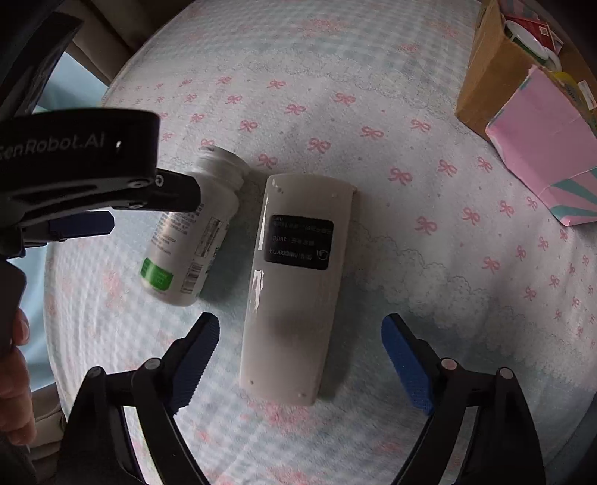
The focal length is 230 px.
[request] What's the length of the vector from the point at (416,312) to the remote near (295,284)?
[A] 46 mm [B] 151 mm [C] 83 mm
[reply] [C] 83 mm
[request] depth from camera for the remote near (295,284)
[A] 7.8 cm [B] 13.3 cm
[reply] [B] 13.3 cm
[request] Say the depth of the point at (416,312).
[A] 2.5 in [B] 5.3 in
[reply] [B] 5.3 in
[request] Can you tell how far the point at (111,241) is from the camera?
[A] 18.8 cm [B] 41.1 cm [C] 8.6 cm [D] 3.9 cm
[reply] [A] 18.8 cm
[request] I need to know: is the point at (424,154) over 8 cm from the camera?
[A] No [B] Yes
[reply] [B] Yes
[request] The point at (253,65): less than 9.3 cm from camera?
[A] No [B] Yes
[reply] [A] No
